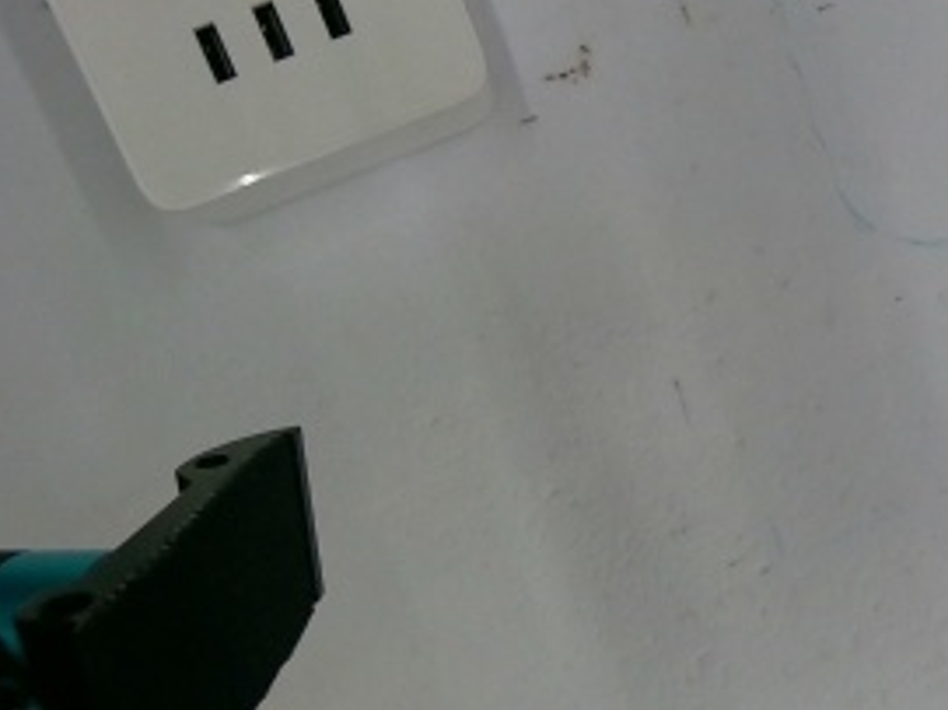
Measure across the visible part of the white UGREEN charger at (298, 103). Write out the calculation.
True span ≈ 8.7 cm
Opposite edges: (99, 103), (487, 103)
Apparent span = 487 - 99 = 388 px
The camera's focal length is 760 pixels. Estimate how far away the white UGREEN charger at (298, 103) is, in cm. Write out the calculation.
Distance from the camera = focal length * true span / apparent span = 760 * 8.7 / 388 = 17.0 cm
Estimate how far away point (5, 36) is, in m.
0.19
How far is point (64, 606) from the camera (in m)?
0.06
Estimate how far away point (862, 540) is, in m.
0.24
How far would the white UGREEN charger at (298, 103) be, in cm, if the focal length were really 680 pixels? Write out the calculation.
Distance from the camera = focal length * true span / apparent span = 680 * 8.7 / 388 = 15.2 cm
